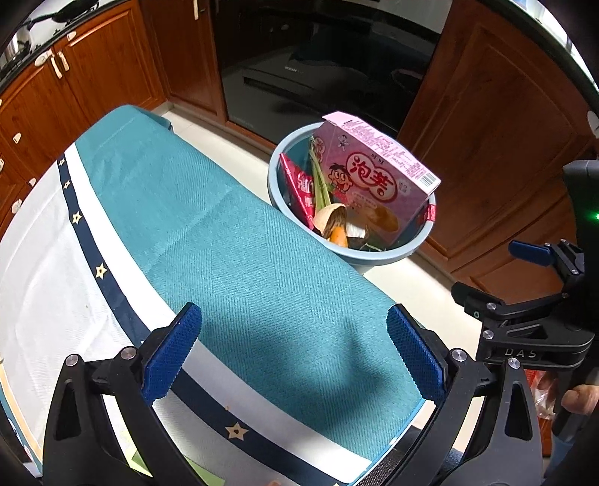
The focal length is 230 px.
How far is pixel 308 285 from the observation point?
0.166 meters

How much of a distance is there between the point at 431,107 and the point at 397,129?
10.4cm

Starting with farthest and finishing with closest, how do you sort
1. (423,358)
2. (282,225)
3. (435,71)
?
(435,71), (282,225), (423,358)

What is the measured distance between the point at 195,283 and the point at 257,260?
51mm

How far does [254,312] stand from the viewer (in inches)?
6.13

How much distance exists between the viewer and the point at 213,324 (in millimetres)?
150

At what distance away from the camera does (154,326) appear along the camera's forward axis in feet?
0.475

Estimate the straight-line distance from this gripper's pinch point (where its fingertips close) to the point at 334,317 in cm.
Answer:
4.5

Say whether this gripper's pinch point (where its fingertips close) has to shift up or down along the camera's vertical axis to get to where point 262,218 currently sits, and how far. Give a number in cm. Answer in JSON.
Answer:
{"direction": "up", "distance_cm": 5.5}

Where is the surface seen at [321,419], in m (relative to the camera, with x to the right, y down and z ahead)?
(0.020, 0.123, 0.125)

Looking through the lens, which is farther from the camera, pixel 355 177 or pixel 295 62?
pixel 295 62

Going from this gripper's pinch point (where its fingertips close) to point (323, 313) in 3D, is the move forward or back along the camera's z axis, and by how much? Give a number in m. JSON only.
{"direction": "forward", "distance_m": 0.028}

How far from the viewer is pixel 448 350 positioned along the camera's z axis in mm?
68

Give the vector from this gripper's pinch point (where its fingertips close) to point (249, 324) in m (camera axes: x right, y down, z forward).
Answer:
(-0.030, 0.022, 0.021)

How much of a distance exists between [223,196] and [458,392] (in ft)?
0.674

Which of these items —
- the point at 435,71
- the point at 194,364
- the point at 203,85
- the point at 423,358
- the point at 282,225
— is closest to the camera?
the point at 423,358

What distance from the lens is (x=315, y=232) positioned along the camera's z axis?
0.250m

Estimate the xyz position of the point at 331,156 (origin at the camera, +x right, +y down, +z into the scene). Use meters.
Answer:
(0.058, -0.126, 0.314)

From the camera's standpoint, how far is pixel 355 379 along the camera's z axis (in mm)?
138

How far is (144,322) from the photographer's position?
0.145 metres

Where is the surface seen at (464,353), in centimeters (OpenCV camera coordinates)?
(6.5, 4.2, 6.2)

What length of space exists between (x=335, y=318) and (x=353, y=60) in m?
0.465

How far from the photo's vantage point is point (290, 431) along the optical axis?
120 millimetres

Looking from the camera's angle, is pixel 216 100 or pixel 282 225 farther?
pixel 216 100

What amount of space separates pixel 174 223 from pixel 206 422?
0.164m

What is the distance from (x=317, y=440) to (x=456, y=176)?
0.515m
